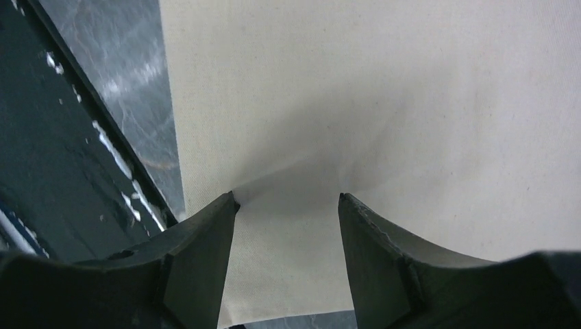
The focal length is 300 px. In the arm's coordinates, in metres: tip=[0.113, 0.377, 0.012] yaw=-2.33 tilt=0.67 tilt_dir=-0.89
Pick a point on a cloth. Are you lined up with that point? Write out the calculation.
Cloth: at (398, 102)
Going straight down, the gripper lands at: (285, 196)
Gap right in the image ≈ 0.056 m
Gap up in the image ≈ 0.047 m
Image right, in the arm's axes = (cos(yaw), sin(yaw)) = (cos(-2.33), sin(-2.33)) = (-0.688, -0.725)
Image up, in the arm's axes = (-sin(yaw), cos(yaw)) = (0.725, -0.688)
Move = gap right · image right + gap up · image up = 0.056 · (-0.688, -0.725) + 0.047 · (0.725, -0.688) = (-0.004, -0.073) m
Target = tip + move = (0.113, 0.377) + (-0.004, -0.073) = (0.109, 0.304) m
Distance to move = √((-0.004)² + (-0.073)²) = 0.073 m
Lined up (within 0.02 m)? 0.073 ≥ 0.02, so no
